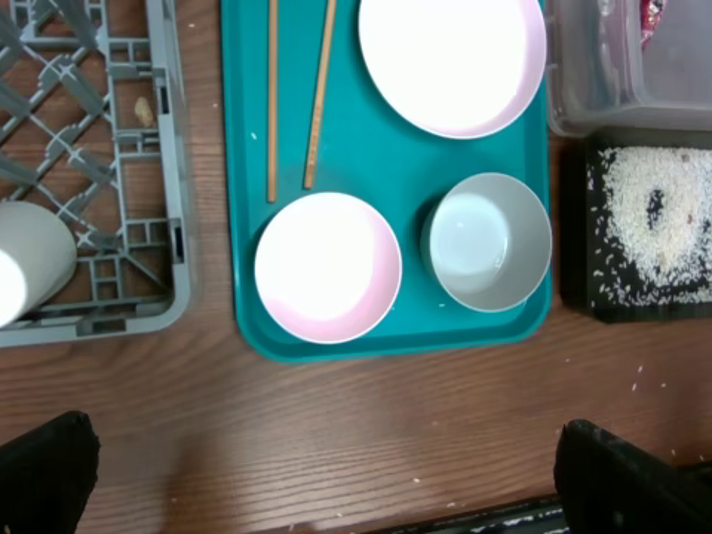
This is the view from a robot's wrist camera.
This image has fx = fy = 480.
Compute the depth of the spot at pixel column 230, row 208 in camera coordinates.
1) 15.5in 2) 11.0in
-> 1
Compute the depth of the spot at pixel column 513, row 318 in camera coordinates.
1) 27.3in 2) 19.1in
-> 2
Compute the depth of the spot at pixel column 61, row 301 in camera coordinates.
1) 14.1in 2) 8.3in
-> 1
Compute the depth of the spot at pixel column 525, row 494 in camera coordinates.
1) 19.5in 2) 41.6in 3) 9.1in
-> 1
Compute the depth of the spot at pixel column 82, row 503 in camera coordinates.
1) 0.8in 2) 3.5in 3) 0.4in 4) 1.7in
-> 2
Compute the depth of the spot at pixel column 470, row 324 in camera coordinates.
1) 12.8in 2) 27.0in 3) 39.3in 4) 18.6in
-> 4
